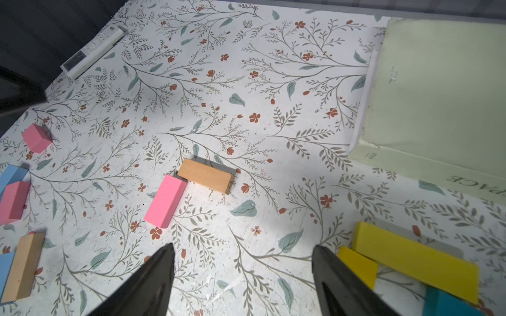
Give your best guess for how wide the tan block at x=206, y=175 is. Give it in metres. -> 0.025 m
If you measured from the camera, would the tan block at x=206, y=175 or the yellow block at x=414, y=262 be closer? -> the yellow block
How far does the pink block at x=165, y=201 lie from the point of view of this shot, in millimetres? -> 231 mm
